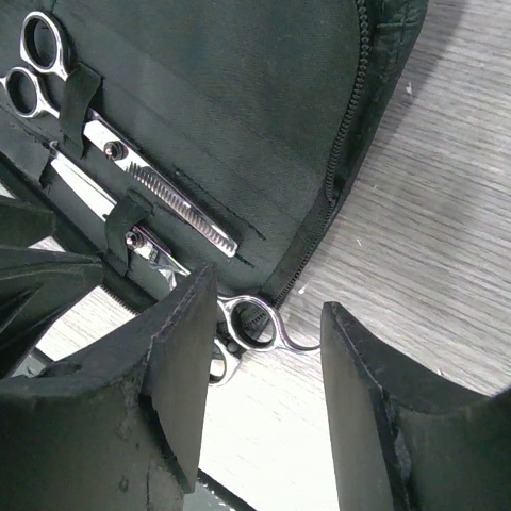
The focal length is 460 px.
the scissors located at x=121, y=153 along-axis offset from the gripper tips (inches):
3.3
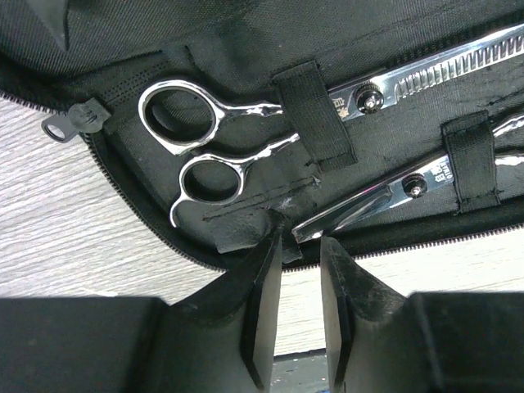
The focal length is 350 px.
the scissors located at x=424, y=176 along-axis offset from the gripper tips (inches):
0.4
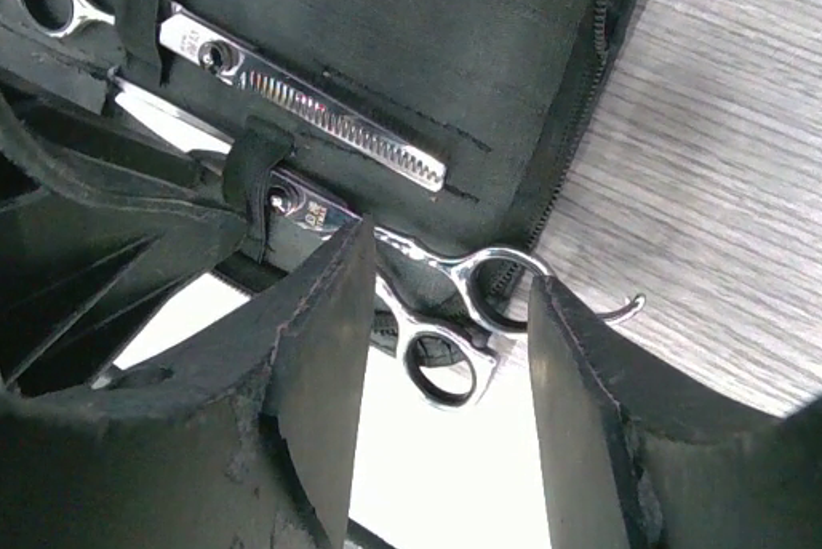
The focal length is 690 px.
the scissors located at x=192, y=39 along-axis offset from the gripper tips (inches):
3.0
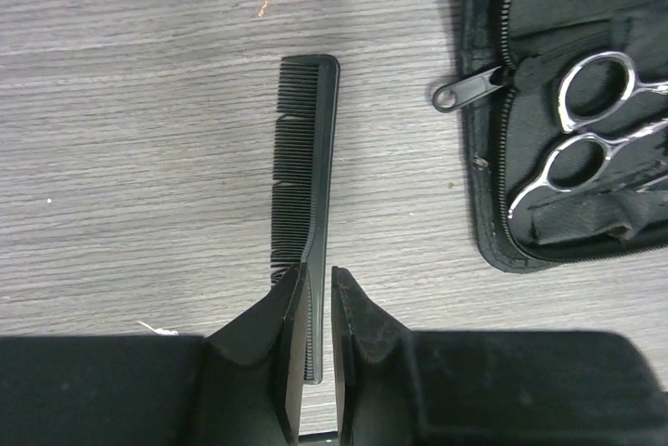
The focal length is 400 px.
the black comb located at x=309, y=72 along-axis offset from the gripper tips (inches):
2.0
